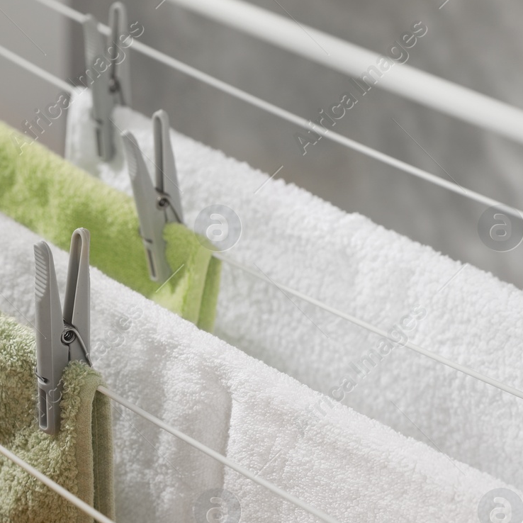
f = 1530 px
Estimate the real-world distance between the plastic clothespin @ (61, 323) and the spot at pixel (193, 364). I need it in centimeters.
6.2 cm.
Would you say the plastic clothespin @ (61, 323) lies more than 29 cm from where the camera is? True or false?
True.
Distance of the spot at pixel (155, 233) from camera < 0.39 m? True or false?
False.
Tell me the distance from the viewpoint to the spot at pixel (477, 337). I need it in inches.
24.9 in.
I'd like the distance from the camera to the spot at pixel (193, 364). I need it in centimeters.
60.5 cm.
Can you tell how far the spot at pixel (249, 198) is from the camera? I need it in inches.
27.8 in.
